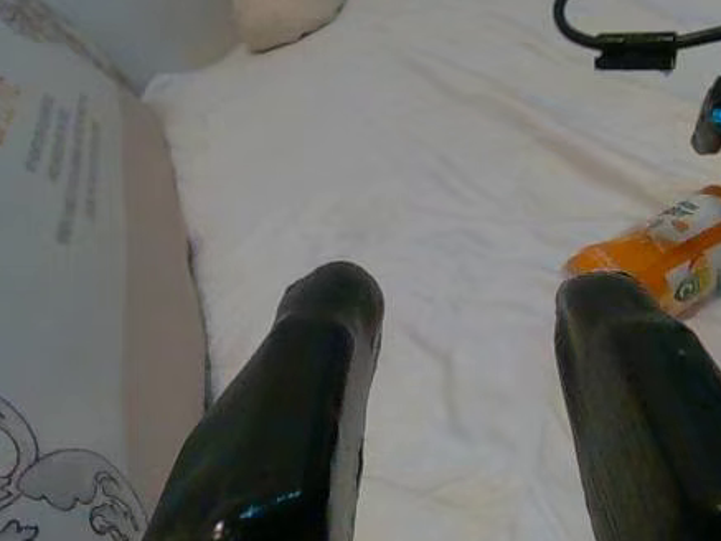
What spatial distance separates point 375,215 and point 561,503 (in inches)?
12.40

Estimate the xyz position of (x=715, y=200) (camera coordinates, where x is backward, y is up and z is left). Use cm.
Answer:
(-36.1, 3.9, -19.9)

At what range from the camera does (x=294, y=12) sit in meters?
1.00

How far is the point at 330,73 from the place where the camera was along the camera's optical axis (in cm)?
85.3

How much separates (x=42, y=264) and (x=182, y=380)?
126mm

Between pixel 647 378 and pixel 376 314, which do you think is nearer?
pixel 647 378

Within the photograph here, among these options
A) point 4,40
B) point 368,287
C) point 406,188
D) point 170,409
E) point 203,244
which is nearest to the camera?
point 368,287

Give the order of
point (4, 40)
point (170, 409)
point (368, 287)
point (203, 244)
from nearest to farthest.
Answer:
point (368, 287) → point (170, 409) → point (203, 244) → point (4, 40)

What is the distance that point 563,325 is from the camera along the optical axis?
97 mm

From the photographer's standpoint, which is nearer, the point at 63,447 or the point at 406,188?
the point at 63,447

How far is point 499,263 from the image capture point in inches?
18.26

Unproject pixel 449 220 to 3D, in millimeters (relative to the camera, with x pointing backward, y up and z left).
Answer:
(-527, 39, -70)

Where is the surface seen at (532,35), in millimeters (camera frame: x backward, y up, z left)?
(-687, 248, -181)

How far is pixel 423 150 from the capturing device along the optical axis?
2.045 ft

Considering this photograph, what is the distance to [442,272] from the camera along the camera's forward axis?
1.594 ft

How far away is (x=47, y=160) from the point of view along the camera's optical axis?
2.074 feet

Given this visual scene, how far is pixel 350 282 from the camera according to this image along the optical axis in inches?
3.89

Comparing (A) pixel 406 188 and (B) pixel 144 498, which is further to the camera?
(A) pixel 406 188

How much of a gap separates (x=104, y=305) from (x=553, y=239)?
0.33m

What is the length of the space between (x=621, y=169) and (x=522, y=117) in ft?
0.44

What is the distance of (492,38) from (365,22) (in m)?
0.26

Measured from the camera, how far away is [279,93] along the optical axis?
2.901 ft
